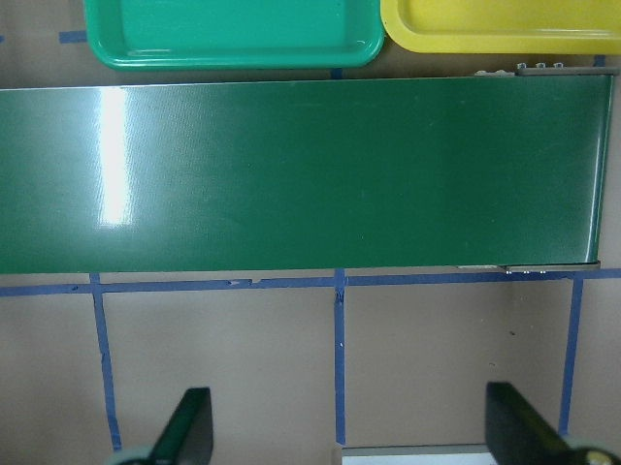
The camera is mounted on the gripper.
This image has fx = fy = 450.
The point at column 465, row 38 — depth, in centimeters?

approx. 38 centimeters

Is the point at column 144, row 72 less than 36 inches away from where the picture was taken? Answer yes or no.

yes

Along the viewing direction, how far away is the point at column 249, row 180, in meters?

approx. 0.36 meters

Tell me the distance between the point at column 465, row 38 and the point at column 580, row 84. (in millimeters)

approx. 97 millimeters

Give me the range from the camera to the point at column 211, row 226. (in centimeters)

approx. 37 centimeters

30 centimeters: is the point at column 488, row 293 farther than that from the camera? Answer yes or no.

yes

